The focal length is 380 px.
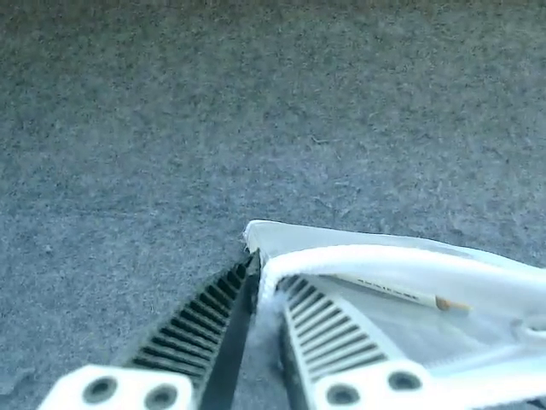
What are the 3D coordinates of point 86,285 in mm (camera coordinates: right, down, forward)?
(-150, 65, 312)

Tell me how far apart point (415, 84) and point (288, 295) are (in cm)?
29.8

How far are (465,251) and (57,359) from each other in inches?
12.88

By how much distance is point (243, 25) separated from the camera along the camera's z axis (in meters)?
0.372

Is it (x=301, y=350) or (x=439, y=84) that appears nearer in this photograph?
(x=301, y=350)

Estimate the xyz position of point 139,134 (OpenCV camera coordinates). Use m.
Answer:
(-0.120, -0.063, 0.346)

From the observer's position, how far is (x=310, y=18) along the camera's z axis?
37.1 cm

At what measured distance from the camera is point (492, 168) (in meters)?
0.325

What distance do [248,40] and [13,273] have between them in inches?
11.39

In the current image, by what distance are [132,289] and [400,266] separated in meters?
0.249

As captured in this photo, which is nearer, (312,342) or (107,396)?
(107,396)

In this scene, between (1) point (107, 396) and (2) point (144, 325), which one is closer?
(1) point (107, 396)

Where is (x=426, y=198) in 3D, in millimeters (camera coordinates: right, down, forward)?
(127, -6, 320)

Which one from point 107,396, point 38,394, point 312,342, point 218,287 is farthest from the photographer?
point 38,394

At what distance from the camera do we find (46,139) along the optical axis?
348 mm

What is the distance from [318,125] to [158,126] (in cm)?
14.4

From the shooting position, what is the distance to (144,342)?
0.090 metres

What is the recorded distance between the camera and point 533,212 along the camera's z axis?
0.314 m

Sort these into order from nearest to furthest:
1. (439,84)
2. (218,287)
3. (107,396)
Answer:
(107,396), (218,287), (439,84)

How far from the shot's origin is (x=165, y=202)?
328 mm

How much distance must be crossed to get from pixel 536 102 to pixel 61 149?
0.422 metres

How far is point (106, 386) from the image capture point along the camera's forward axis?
2.93 inches

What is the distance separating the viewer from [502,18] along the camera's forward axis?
364 millimetres
